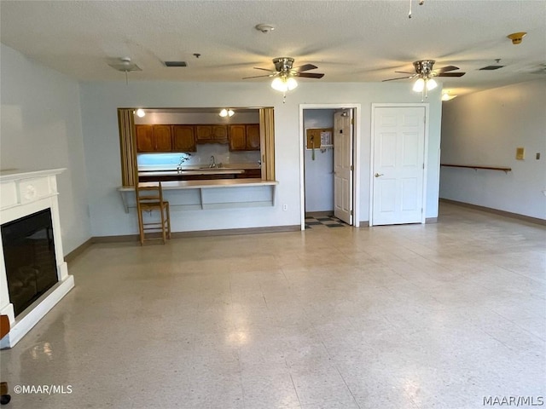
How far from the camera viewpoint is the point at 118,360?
247 centimetres

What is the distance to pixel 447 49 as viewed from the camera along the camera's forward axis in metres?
4.03

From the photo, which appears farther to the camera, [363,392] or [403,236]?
[403,236]

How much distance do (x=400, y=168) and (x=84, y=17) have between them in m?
5.13

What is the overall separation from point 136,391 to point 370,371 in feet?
4.65

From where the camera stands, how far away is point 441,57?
437cm

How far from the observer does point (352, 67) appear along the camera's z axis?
189 inches

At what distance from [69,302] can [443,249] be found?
4.47m

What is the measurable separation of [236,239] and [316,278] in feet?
6.78

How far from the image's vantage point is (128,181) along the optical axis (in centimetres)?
566

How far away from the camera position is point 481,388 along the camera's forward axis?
2.09 metres

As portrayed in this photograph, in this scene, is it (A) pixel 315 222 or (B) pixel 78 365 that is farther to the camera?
(A) pixel 315 222

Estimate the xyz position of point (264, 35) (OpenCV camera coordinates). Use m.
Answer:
(-0.07, -1.55, 3.37)

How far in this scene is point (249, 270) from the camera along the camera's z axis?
13.9ft

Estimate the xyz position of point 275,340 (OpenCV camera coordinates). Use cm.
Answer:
(2, 100, 269)

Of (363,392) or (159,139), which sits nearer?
(363,392)

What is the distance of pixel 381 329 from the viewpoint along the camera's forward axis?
9.25 ft

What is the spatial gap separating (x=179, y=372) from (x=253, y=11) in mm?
2629

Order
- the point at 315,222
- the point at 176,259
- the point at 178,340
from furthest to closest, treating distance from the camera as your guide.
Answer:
1. the point at 315,222
2. the point at 176,259
3. the point at 178,340

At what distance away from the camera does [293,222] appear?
6.25 meters

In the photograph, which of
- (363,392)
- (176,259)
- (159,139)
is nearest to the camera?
(363,392)

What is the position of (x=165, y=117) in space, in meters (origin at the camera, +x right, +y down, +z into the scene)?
(-2.71, -2.20, 9.22)

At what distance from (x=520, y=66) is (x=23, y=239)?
20.6 feet
